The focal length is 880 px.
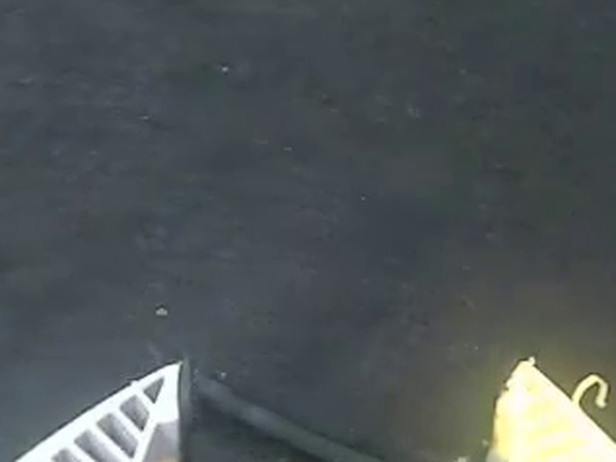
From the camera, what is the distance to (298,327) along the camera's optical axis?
0.191 meters

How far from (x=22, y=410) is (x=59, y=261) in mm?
33

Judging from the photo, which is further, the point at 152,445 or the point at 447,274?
the point at 447,274

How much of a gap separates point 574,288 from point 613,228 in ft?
0.066

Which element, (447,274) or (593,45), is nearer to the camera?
(447,274)

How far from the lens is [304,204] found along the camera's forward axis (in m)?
0.204

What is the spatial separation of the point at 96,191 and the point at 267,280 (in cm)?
4.3

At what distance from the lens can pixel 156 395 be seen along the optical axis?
119mm

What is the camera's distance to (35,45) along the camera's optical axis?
20.7 cm

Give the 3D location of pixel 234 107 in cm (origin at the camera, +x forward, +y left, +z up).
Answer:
(21.0, 1.8, 2.9)

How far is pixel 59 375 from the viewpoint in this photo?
177mm

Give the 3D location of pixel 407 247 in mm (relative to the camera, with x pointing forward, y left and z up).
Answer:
(204, -23, -4)

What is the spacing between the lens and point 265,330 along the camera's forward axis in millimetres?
189

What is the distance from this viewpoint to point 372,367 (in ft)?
0.625

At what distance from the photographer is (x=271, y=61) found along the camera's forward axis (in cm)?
21.7

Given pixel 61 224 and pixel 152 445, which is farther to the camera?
pixel 61 224

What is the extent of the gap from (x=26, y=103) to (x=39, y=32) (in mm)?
20
